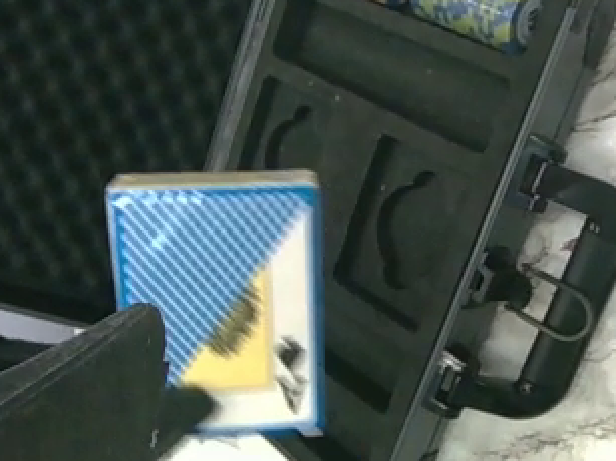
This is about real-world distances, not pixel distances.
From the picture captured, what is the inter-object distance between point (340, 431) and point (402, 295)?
0.352 feet

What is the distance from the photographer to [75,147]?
556 millimetres

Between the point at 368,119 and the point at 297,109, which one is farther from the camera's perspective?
the point at 297,109

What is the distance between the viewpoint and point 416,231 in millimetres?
443

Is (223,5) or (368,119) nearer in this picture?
(368,119)

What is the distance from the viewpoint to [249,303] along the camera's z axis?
0.269m

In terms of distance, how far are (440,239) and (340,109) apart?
0.097 meters

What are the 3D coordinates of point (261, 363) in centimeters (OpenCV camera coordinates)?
(-1.5, 4.5, 27.5)

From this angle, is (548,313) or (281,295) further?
(548,313)

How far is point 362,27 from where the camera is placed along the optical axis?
0.469 m

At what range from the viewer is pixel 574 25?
358 millimetres

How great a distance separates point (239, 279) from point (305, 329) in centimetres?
2.8

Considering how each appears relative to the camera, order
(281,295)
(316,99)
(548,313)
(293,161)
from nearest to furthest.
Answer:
(281,295) → (548,313) → (316,99) → (293,161)

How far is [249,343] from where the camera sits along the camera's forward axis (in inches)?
10.73

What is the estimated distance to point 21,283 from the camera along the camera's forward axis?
0.584 m

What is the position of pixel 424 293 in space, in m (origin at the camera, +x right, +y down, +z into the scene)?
(0.065, 0.035, 0.432)

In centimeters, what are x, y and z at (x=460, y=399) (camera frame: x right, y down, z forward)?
(8.1, 9.0, 41.4)

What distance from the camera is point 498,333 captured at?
444 millimetres

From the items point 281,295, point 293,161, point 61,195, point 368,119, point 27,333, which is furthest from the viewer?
point 27,333

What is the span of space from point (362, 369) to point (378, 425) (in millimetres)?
38

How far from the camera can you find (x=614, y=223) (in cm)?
37.5

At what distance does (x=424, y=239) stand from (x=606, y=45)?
0.475 ft

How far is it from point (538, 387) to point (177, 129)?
0.985ft
